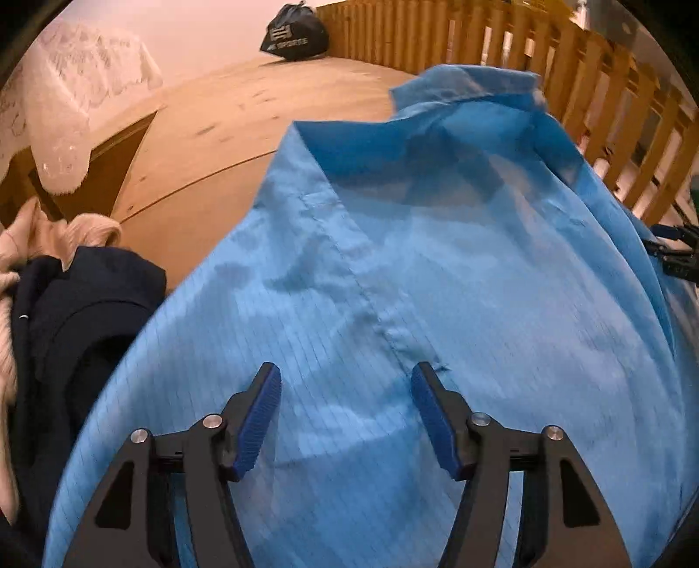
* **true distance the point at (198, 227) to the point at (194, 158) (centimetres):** 14.6
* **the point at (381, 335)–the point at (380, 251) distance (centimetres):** 5.8
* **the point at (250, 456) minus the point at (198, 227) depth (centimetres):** -12.2
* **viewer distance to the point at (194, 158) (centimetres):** 26.1
